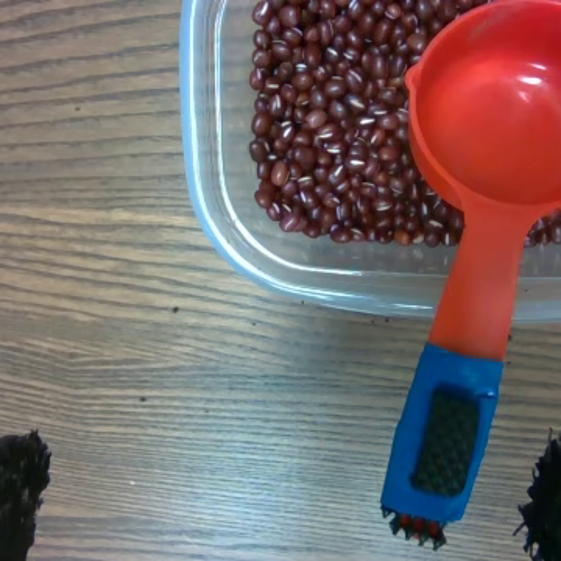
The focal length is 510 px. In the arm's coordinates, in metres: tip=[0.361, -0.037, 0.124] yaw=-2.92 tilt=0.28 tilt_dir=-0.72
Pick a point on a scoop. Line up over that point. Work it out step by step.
Scoop: pixel (533, 117)
Spot straight below the gripper: (346, 297)
Error right in the picture ~ 0.060 m
Error up in the picture ~ 0.072 m
Picture right, in the arm's axes = (cos(yaw), sin(yaw)) = (cos(-2.92), sin(-2.92)) = (-0.976, -0.220)
Picture up, in the arm's axes = (-sin(yaw), cos(yaw)) = (0.220, -0.976)
Move = error right * picture right + error up * picture up = 0.060 * (-0.976, -0.220) + 0.072 * (0.220, -0.976) = (-0.043, -0.083) m
Target = tip + move = (0.361, -0.037) + (-0.043, -0.083) = (0.318, -0.120) m
Distance to move = sqrt((-0.043)**2 + (-0.083)**2) = 0.093 m
Already lined up (within 0.02 m)? 0.093 >= 0.02, so no
